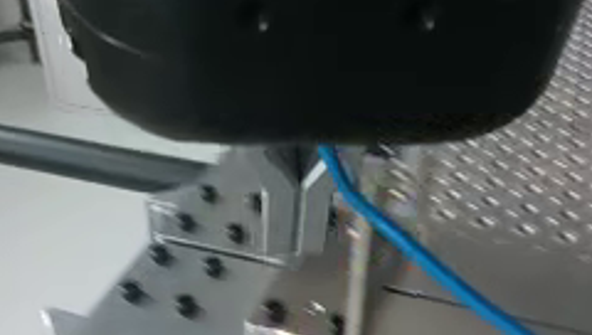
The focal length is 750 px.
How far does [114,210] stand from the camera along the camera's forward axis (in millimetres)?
1605

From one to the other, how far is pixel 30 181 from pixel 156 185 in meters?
1.294

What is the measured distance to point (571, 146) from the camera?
1.557ft

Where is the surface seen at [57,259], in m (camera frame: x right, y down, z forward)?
(-0.476, 0.185, 1.464)

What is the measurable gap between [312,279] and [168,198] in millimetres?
126

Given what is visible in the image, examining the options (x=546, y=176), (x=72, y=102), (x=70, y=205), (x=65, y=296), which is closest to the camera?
(x=546, y=176)

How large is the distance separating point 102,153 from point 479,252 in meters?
0.271

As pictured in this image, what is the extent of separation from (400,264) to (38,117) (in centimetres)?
172.0

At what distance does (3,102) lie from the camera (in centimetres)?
199.7

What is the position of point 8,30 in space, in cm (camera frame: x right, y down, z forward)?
(-82.6, -39.5, 212.0)

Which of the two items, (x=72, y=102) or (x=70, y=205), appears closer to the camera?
(x=70, y=205)

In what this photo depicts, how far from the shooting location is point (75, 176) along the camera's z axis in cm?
53.0

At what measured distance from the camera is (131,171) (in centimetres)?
51.3

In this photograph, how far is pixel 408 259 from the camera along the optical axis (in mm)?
379

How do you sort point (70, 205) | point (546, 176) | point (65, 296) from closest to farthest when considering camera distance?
point (546, 176) < point (65, 296) < point (70, 205)

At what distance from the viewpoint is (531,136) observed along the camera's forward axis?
1.594ft

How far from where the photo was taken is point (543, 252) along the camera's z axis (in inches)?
15.21

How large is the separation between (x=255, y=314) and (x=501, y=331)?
109 mm

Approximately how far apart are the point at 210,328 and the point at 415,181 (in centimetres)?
16.4

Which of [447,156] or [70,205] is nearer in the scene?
[447,156]

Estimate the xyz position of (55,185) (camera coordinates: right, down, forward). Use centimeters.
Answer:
(-55.0, 4.2, 168.1)

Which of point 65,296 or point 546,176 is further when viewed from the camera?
point 65,296

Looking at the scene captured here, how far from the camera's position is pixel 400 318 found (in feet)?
1.129
